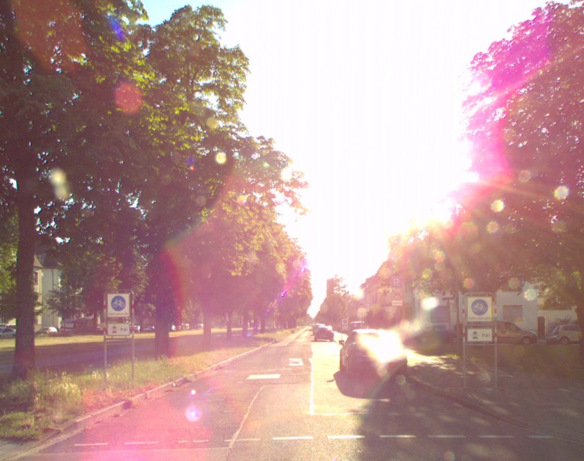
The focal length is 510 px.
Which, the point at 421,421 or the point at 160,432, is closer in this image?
the point at 160,432

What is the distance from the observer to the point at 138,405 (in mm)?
10082

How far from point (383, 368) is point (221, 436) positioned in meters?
8.07

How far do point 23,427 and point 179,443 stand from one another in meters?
2.64

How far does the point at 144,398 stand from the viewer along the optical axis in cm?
1087

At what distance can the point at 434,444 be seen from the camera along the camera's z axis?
6451mm

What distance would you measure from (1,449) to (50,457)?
2.74ft

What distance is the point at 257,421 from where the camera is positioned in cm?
824

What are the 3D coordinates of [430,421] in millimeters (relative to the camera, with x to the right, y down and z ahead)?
(2317, 3166, 8313)

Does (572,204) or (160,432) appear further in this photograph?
(572,204)

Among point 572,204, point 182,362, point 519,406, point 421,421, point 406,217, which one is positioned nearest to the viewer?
point 421,421

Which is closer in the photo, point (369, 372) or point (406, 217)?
point (369, 372)

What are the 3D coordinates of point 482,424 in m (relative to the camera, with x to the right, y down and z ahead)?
(3.10, 3.12, 8.11)

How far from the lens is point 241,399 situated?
11.0 metres

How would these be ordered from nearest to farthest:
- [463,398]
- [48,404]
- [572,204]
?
[48,404]
[463,398]
[572,204]

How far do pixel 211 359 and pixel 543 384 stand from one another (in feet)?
45.2

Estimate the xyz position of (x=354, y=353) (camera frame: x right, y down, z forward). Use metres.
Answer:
(1.78, 3.51, 14.48)

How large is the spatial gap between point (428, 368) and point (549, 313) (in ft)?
122

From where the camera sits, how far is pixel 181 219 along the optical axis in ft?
62.3

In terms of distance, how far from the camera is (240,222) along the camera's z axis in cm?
2735

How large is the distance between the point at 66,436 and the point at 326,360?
17845 millimetres

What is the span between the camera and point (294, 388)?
12572 mm

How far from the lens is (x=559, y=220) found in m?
15.5
